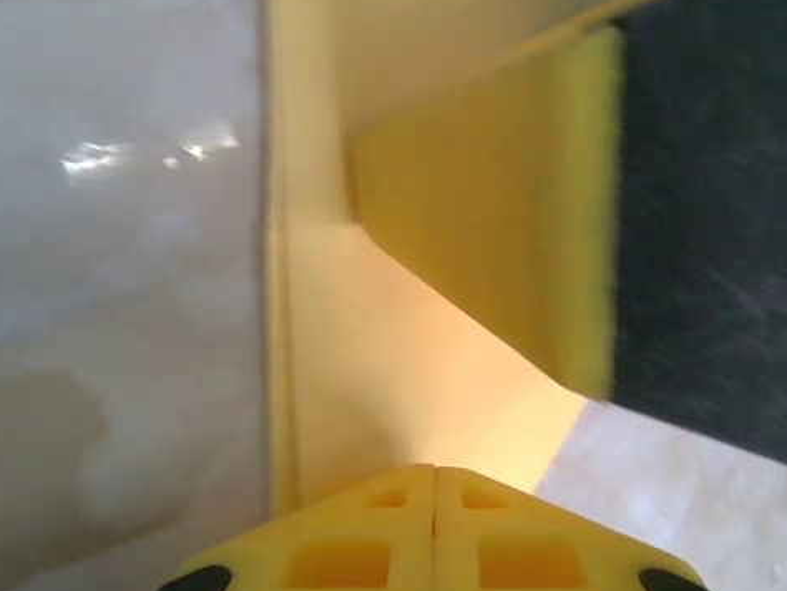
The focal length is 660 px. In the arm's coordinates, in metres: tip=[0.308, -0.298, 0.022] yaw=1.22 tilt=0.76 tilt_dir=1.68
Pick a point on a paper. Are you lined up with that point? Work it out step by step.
Paper: pixel (460, 24)
Where the gripper would land if lowered straight down: (402, 479)
Gap right in the image ≈ 0.010 m
Gap up in the image ≈ 0.068 m
Image right, in the arm's axes = (cos(yaw), sin(yaw)) = (cos(1.22), sin(1.22)) = (0.344, 0.939)
Image up, in the arm's axes = (-sin(yaw), cos(yaw)) = (-0.939, 0.344)
Move = gap right * image right + gap up * image up = 0.010 * (0.344, 0.939) + 0.068 * (-0.939, 0.344) = (-0.060, 0.033) m
Target = tip + move = (0.308, -0.298) + (-0.060, 0.033) = (0.248, -0.265) m
Length of the move = sqrt((-0.060)^2 + 0.033^2) = 0.068 m
Lined up (within 0.02 m)? 0.068 >= 0.02, so no
